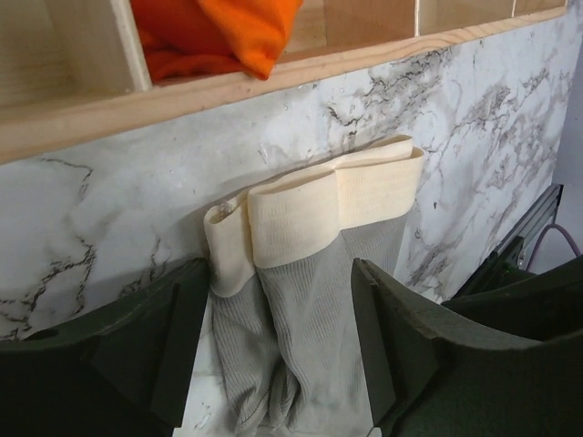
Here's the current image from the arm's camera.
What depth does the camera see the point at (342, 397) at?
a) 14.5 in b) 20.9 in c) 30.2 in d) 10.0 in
d
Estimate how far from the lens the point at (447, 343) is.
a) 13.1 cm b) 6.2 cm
b
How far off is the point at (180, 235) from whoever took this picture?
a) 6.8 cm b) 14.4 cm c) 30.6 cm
b
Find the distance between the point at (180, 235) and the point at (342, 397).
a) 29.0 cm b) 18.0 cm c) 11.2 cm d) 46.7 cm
b
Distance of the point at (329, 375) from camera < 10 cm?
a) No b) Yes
a
